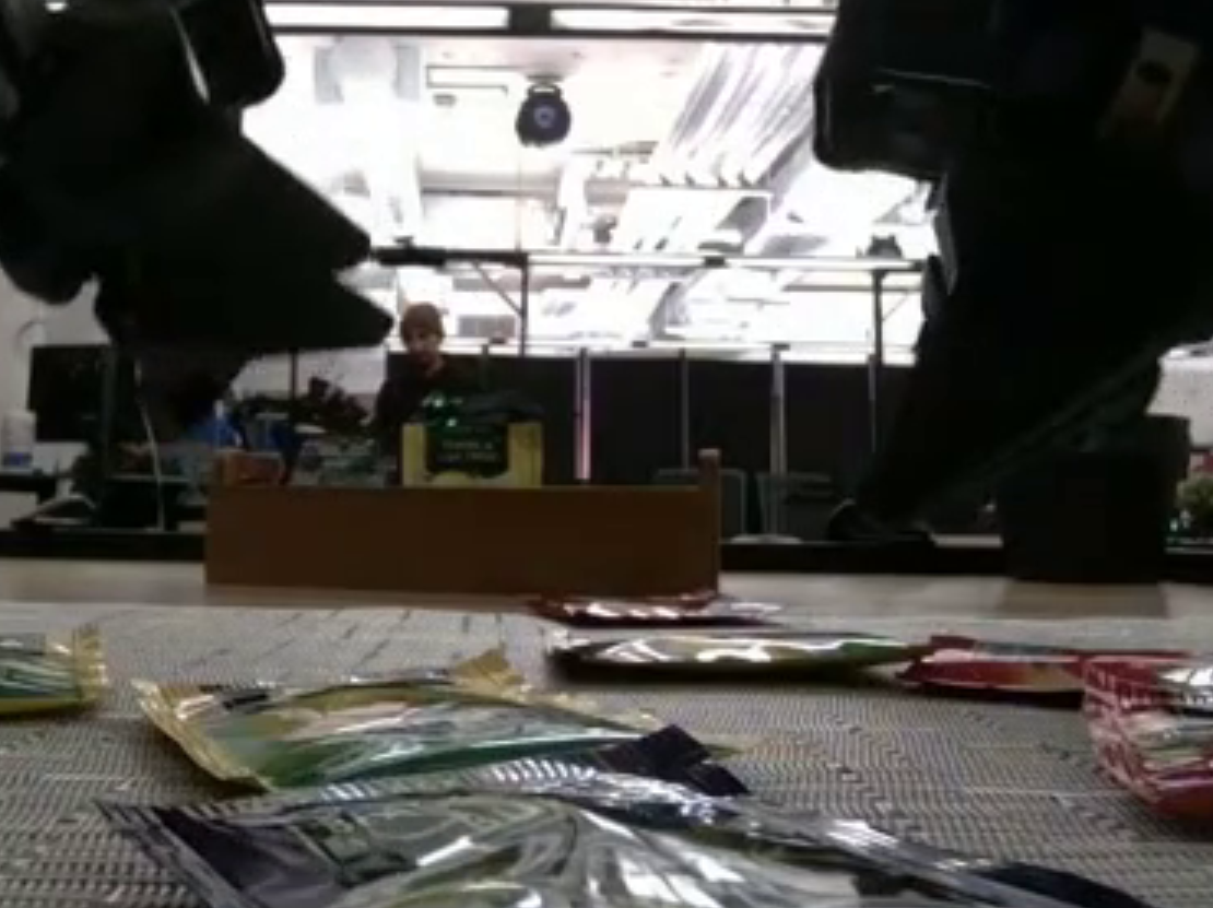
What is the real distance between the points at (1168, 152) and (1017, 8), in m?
0.057
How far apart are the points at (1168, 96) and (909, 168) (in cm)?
10.0
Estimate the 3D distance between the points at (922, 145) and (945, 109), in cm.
1.6
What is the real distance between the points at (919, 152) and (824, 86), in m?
0.036
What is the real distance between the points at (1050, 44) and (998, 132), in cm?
2.9
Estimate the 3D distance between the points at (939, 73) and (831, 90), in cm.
3.1
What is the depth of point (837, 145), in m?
0.300
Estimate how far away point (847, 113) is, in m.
0.286
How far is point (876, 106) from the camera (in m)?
0.280
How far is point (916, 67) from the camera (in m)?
0.260
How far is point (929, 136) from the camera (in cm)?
28.3
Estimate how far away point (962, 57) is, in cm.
25.6
